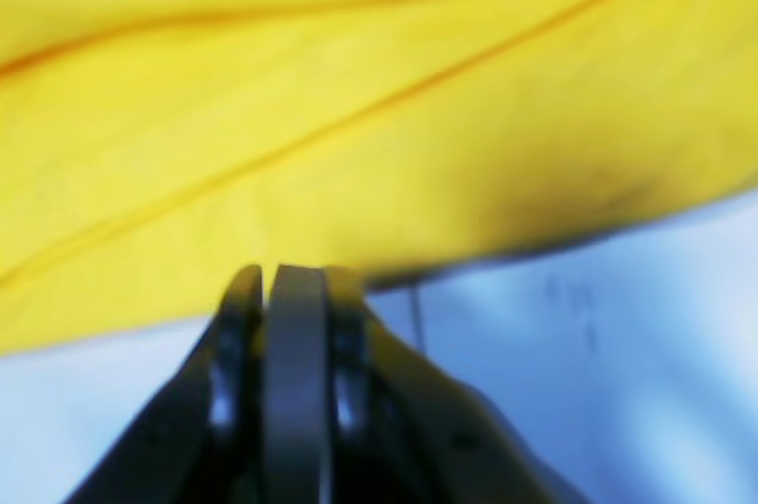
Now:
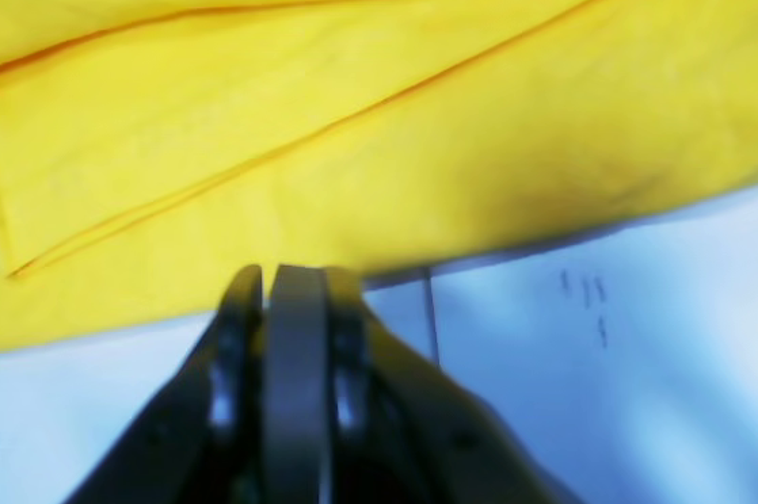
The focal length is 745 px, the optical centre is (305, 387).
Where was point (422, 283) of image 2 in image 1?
[409, 293]
